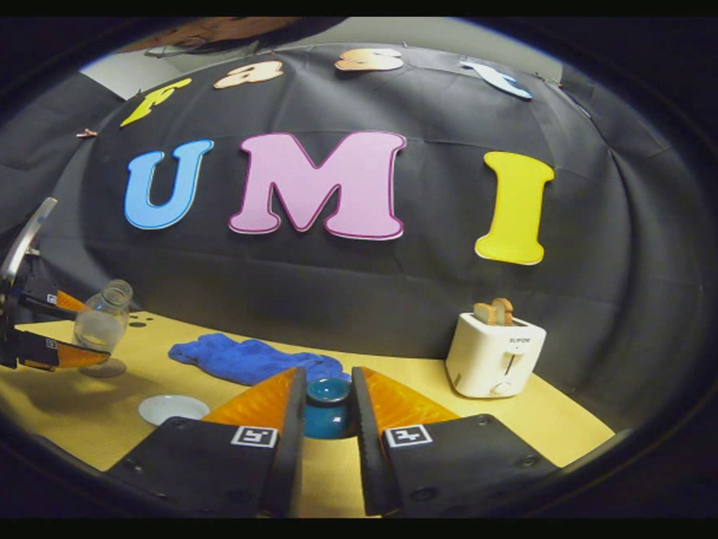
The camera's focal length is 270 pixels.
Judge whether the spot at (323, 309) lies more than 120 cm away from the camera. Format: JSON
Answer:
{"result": false}
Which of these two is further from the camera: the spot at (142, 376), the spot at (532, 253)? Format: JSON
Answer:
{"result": "spot at (532, 253)"}
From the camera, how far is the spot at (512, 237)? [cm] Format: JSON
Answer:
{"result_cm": 49.8}
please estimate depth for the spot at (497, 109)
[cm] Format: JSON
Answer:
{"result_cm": 49.5}
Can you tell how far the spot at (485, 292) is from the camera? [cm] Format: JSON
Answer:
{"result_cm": 52.9}
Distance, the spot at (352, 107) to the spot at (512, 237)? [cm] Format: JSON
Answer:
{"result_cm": 51.5}
